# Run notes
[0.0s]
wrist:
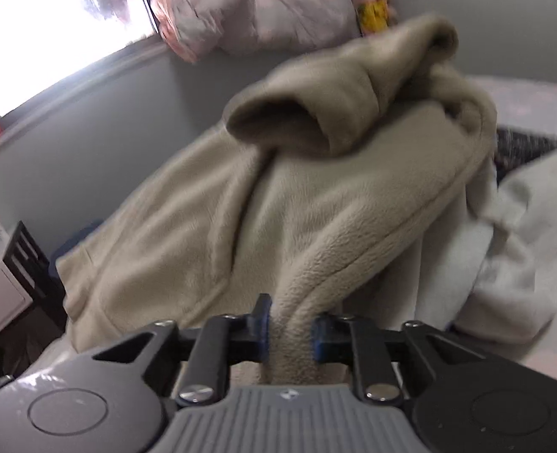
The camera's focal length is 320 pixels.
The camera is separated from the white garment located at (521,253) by 0.22 m.
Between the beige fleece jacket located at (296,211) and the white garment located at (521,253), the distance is 0.21 m.
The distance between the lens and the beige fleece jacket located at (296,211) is 0.17 m.
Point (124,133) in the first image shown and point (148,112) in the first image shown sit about 0.12 m from each other.
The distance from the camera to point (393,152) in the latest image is 0.18 m.
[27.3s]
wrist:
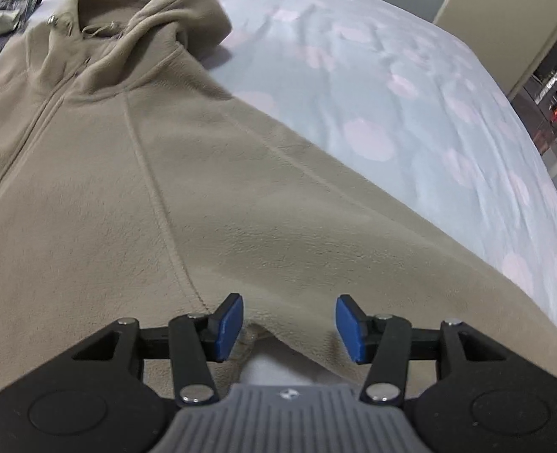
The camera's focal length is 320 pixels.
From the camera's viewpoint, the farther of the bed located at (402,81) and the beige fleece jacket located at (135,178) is the bed.
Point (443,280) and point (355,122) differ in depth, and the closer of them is point (443,280).
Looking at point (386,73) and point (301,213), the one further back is point (386,73).
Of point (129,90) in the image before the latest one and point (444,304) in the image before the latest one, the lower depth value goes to point (444,304) in the image before the latest one.
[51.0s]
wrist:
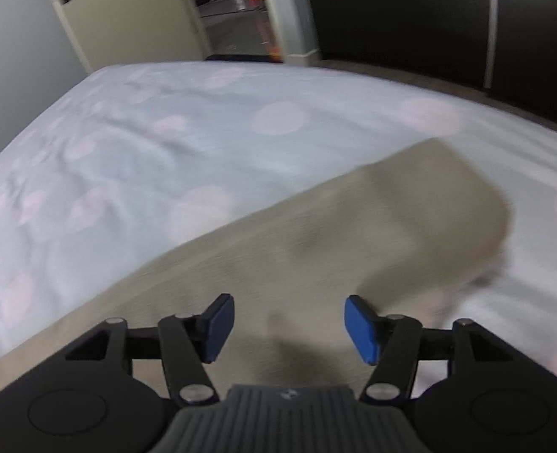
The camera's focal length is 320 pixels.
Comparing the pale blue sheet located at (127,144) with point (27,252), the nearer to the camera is point (27,252).
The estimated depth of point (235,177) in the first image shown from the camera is 0.21 m.
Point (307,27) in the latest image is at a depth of 1.21 m.
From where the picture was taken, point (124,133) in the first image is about 1.05 m away.
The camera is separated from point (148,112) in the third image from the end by 1.09 m.
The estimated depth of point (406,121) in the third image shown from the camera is 0.28 m.
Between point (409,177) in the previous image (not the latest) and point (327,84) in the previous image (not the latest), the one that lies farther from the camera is point (327,84) in the previous image (not the latest).
